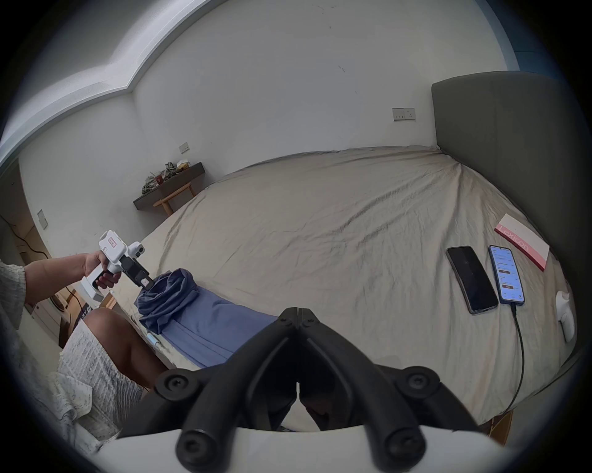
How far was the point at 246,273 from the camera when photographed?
410 mm

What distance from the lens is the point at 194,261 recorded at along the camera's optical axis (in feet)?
1.698

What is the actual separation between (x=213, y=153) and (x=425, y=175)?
1829 mm

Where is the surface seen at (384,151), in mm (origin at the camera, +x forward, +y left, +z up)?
(983, -592, 570)

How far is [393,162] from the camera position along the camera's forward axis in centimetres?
76.8

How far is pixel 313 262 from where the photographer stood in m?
0.385

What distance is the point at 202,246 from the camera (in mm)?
581

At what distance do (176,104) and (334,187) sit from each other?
2015 millimetres

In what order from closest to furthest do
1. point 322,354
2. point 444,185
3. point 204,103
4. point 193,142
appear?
1. point 322,354
2. point 444,185
3. point 204,103
4. point 193,142

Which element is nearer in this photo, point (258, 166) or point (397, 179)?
point (397, 179)

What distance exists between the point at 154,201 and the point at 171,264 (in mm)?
1403

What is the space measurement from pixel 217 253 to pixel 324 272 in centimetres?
34.8

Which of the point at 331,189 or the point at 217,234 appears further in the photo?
the point at 331,189

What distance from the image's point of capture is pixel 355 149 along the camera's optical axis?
45.36 inches

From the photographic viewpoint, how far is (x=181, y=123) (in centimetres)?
141.0

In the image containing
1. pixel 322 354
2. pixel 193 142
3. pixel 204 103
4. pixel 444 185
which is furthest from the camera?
pixel 193 142

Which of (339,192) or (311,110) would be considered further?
(311,110)

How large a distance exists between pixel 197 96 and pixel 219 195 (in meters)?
1.209

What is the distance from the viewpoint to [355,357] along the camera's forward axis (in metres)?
0.056

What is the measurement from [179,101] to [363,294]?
2.284 meters

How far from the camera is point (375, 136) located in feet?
3.598

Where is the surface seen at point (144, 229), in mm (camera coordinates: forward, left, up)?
(1799, 2041, 95)

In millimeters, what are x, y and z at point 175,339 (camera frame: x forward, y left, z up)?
(277, 258, -221)
